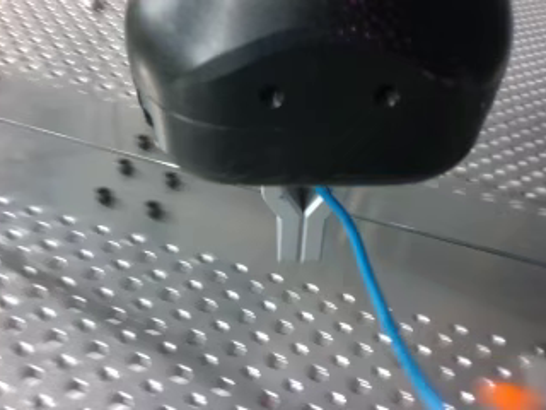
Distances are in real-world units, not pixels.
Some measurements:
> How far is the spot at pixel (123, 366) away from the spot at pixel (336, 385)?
3.8 inches.
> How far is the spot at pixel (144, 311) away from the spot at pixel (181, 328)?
0.8 inches.
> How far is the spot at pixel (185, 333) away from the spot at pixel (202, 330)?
0.3 inches.
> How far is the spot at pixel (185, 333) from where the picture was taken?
9.7 inches.
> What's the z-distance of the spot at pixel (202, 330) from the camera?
9.8 inches.
